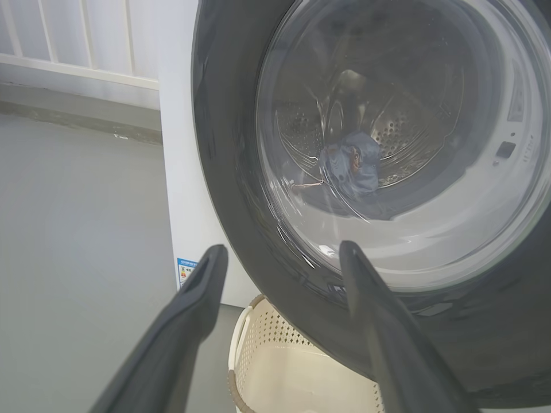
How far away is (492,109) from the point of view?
33.8 centimetres

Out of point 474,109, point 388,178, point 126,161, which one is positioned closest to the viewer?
point 474,109

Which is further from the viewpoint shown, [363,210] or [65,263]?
[65,263]

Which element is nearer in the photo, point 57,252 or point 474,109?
point 474,109

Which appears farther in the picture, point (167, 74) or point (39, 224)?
point (39, 224)

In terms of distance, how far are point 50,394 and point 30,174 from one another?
757 mm

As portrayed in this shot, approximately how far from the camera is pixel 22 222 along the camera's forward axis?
745 mm

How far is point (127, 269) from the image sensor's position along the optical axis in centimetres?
66.9

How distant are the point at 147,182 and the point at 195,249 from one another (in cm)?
55.0

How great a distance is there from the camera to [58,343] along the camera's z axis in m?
0.513

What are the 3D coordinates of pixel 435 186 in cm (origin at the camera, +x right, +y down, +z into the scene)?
(24.5, -3.1, 41.1)

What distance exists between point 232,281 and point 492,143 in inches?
19.04

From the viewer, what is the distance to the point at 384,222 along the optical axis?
1.437 ft

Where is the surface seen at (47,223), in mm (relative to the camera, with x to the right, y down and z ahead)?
(-602, 47, 752)

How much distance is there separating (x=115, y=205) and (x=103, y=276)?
261 millimetres

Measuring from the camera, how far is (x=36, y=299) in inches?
22.80

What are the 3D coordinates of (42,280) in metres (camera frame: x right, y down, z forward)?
(-0.505, 0.161, 0.617)

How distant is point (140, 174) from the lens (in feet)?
3.251

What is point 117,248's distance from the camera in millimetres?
719

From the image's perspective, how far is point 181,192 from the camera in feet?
1.493

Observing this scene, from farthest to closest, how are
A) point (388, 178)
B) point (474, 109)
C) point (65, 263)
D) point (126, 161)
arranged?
point (126, 161) > point (65, 263) > point (388, 178) > point (474, 109)

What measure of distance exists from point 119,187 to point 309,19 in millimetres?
807

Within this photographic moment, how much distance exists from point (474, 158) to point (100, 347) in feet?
2.300
